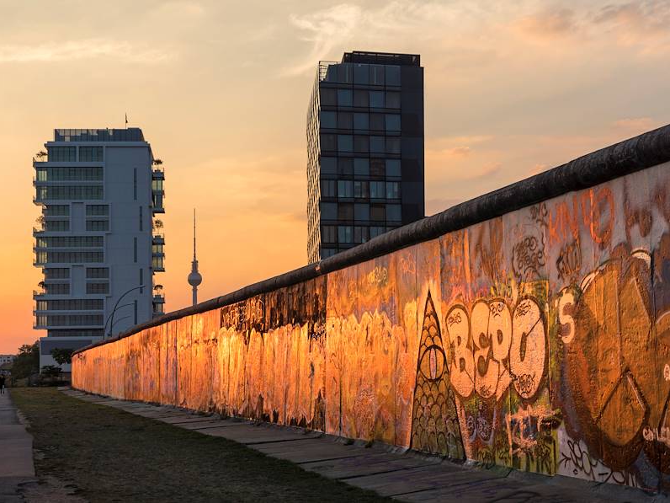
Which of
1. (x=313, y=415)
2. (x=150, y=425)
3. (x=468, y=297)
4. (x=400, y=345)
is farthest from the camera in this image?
(x=150, y=425)

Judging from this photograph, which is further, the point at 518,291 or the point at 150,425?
the point at 150,425

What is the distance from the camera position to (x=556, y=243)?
28.8 feet

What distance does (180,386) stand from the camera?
92.2 ft

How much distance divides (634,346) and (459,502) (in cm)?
208

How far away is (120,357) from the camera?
141 ft

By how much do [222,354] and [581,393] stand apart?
15566 millimetres

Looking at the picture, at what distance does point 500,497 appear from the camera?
8251 millimetres

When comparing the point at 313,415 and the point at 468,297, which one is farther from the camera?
the point at 313,415

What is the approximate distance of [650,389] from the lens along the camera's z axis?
7346 millimetres

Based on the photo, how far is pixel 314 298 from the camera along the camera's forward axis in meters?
16.4

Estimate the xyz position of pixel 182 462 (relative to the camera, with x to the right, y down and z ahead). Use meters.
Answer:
(-2.08, 2.86, 12.36)

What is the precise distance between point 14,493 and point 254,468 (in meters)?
2.93

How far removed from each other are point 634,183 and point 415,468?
4.62m

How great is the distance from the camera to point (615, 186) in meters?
7.93

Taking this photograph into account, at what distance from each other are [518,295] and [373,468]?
9.86 feet

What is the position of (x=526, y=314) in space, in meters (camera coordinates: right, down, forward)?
(1.95, 0.64, 9.27)

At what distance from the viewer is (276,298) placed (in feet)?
61.7

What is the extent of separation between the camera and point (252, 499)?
8780mm

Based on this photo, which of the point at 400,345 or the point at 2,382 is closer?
the point at 400,345

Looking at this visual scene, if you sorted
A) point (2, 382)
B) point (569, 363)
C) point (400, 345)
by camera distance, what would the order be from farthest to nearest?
point (2, 382), point (400, 345), point (569, 363)

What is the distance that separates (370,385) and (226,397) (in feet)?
30.9

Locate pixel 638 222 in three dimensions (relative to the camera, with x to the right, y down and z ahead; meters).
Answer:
(2.52, -0.24, 7.56)
